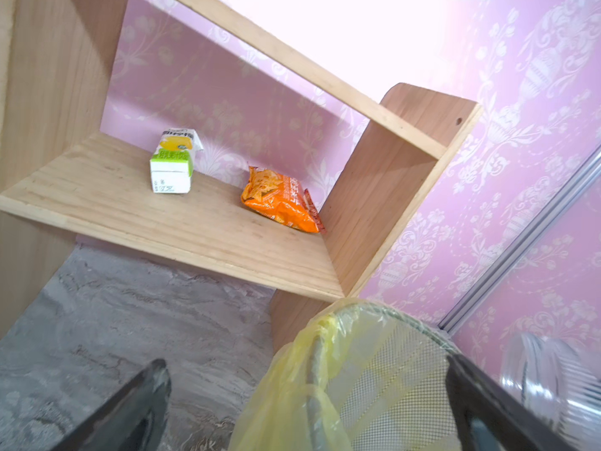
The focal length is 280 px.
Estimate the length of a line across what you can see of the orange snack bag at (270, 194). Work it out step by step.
Physical size ≈ 13.5 cm
Edges: (245, 186), (317, 211)
Size in pixels = √((317 - 245)² + (211 - 186)²) = 76 px
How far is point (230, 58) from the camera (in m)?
0.470
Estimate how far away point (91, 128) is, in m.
0.386
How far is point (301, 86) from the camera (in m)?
0.514
